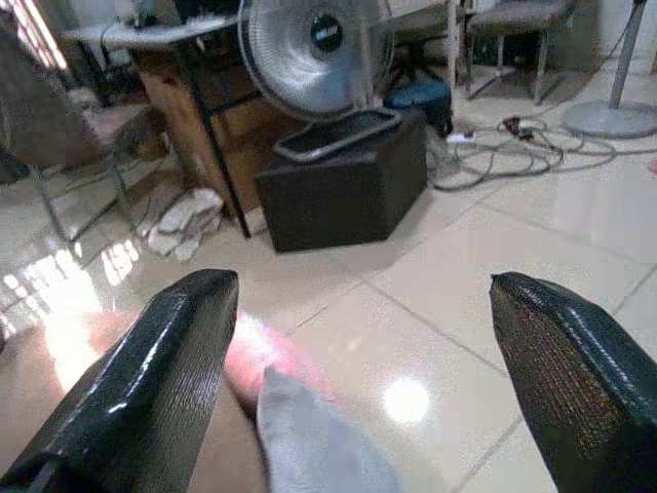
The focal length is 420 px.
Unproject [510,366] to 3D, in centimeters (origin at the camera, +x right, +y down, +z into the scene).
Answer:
(4.0, 2.7, 9.5)

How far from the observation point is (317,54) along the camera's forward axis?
110.0cm

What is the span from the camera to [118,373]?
0.06 metres

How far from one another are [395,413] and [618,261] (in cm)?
71.6

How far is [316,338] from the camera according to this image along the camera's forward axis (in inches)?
40.99

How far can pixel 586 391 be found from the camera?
0.07m

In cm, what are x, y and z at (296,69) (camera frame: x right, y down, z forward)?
(-9.6, -47.6, 110.6)

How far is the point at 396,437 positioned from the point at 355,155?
70.6 centimetres

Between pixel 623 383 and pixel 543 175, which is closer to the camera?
pixel 623 383

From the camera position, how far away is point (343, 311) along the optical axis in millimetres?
1096

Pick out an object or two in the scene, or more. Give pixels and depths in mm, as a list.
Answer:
- pillow (319, 443): 469 mm

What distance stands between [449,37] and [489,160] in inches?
21.20

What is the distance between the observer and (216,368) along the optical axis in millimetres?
91

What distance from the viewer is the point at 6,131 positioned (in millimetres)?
1346

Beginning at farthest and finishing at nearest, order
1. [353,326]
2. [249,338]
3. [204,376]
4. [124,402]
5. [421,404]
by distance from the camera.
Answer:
[353,326] → [421,404] → [249,338] → [204,376] → [124,402]

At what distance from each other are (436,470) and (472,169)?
108.5cm

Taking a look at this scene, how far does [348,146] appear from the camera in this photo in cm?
119.1

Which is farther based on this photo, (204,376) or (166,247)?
(166,247)
